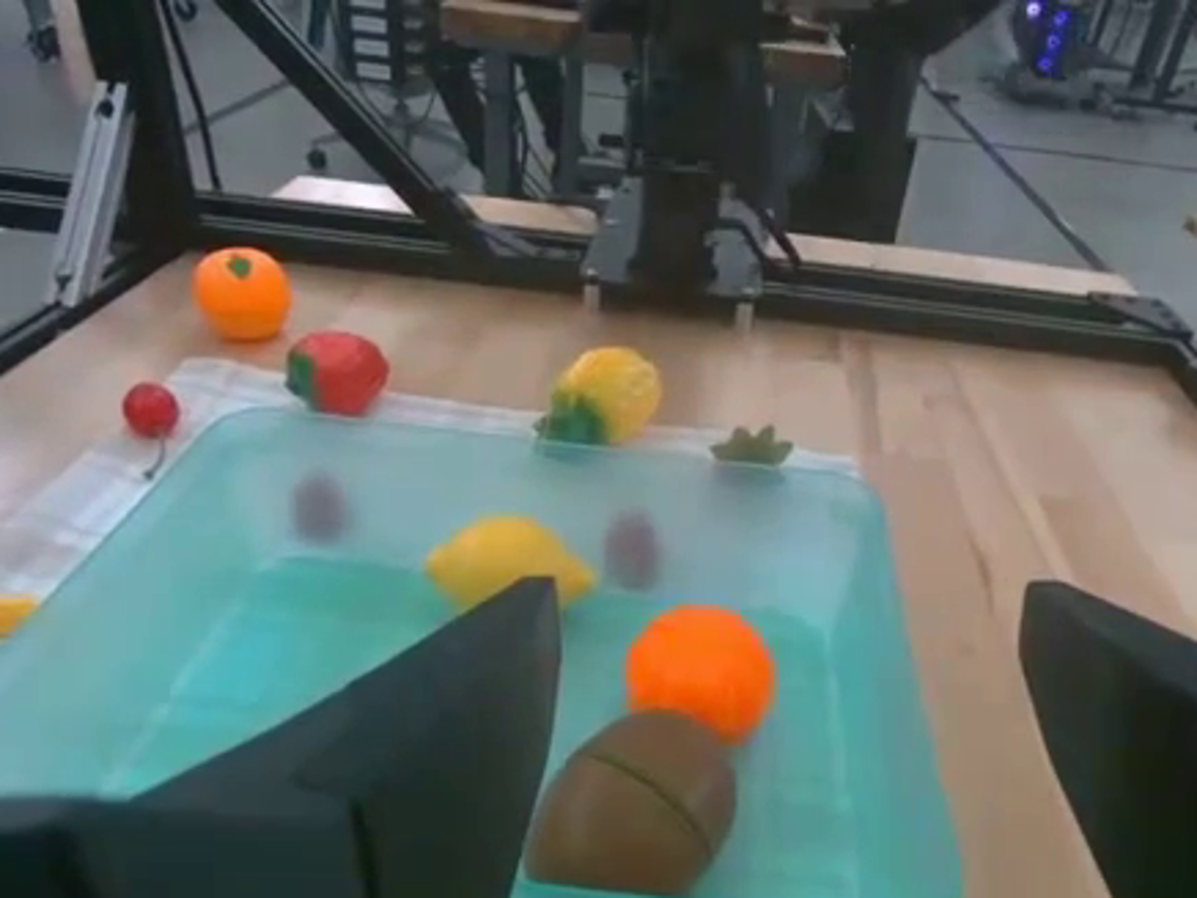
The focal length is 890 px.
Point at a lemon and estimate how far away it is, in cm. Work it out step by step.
Pixel: (506, 547)
Edges: (426, 564), (577, 560)
Span in the image = sqrt((577 - 426)^2 + (564 - 560)^2) = 151 px
Real span ≈ 5.6 cm
Depth = focal length * real span / span in the image = 890 * 5.6 / 151 = 33.0 cm
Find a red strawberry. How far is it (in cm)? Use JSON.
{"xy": [341, 369], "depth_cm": 43.9}
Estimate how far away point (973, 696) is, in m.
0.354
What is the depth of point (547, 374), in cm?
53.3
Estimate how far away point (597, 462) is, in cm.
35.2
